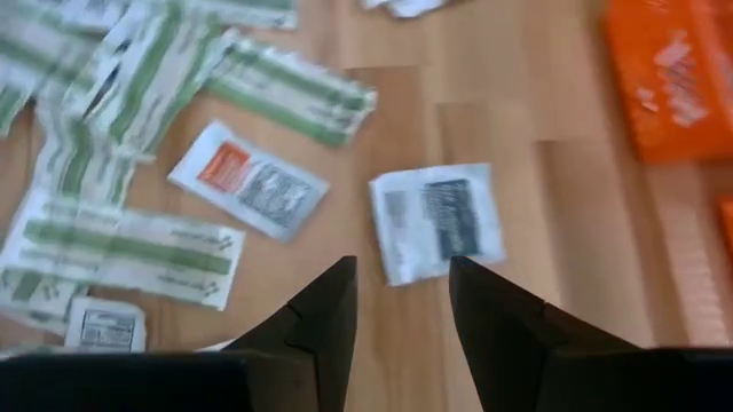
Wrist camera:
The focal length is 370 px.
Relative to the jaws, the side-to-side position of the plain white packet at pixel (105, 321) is 12.1 centimetres left.
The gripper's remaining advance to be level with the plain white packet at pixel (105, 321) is 2.8 centimetres.
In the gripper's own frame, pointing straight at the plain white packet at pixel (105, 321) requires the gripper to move down.
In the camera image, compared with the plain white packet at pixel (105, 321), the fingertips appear higher.
